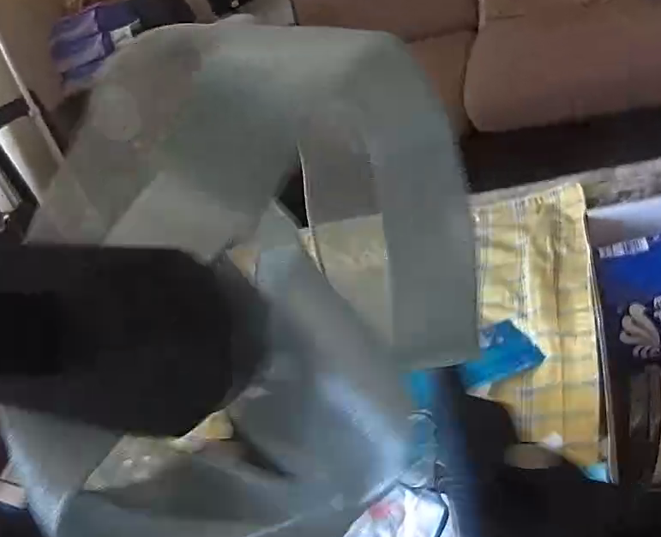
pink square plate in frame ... no
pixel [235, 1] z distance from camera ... 167.0 cm
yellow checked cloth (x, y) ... [521, 238]
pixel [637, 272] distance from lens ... 32.5 cm
